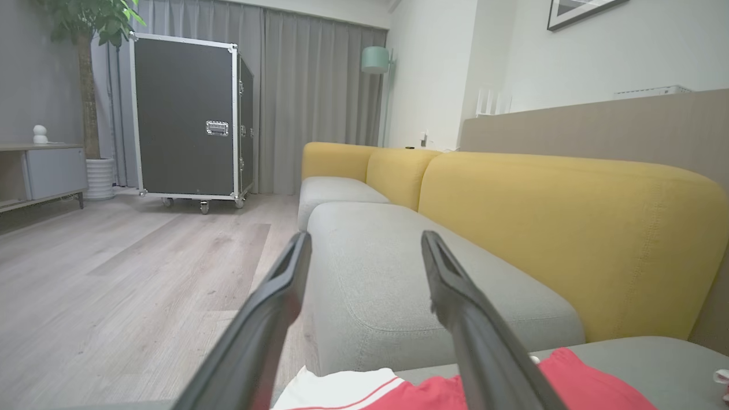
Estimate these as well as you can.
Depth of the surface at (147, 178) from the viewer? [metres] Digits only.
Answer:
2.134
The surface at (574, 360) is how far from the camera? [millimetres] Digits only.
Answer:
375
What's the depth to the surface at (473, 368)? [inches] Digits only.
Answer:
2.4
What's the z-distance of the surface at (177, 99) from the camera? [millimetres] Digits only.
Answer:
2079
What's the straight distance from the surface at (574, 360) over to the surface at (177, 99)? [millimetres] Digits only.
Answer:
2591
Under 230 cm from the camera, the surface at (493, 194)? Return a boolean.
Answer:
true
